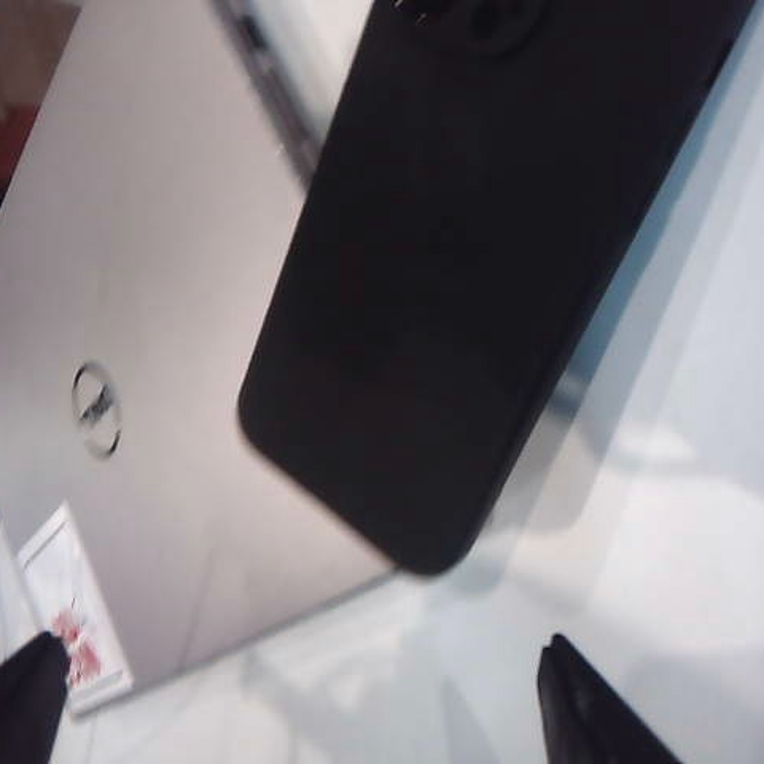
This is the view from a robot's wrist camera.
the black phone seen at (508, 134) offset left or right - 3.7 cm to the right
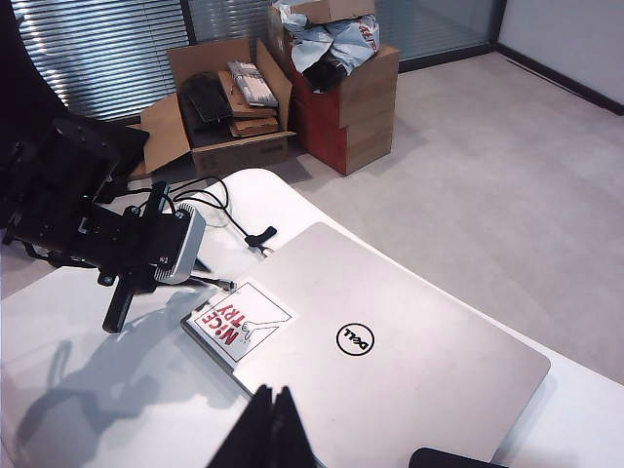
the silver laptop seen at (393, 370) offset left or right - 7.9 cm to the right
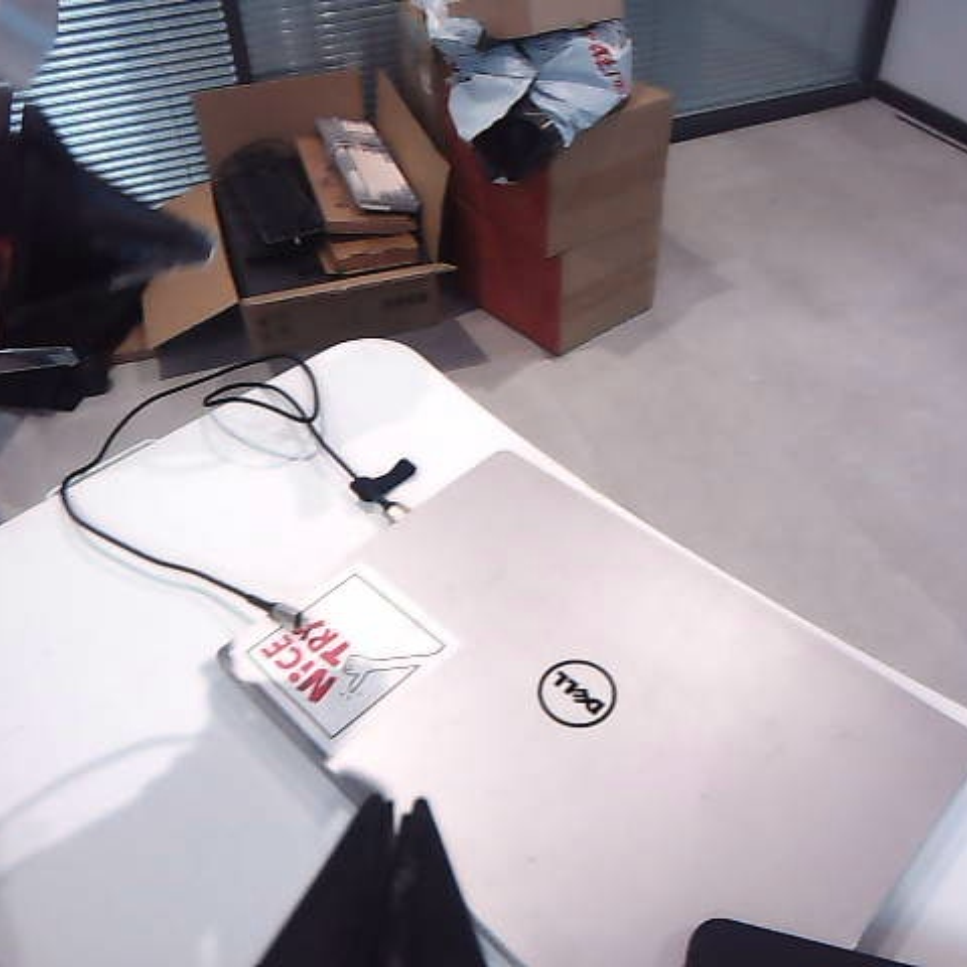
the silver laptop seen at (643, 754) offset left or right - 7.9 cm to the right
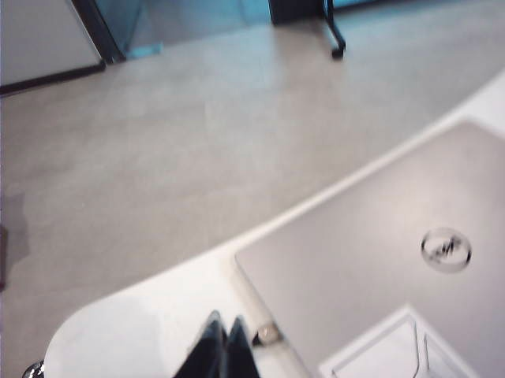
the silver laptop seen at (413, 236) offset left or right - 14.9 cm to the right
